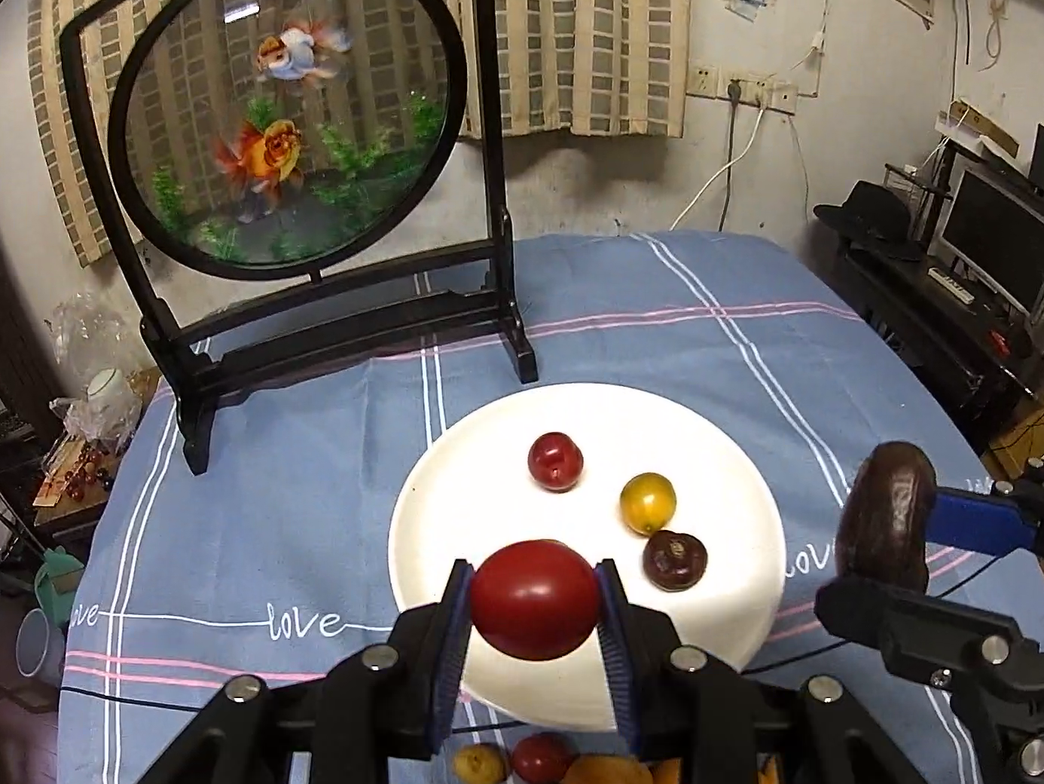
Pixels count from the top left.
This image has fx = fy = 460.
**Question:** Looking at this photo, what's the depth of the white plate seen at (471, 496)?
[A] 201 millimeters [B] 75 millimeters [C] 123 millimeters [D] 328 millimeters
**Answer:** D

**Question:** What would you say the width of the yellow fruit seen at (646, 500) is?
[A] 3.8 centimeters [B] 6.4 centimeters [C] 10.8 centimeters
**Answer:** A

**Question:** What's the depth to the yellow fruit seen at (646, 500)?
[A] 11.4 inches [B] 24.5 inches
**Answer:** A

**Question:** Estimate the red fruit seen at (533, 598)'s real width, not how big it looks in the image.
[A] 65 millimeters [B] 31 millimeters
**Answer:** B

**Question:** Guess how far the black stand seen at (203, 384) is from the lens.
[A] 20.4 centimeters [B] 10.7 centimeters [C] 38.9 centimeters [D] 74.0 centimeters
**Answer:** C

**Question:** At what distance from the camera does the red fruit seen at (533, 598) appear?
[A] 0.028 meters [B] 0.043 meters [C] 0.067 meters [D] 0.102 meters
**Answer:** D

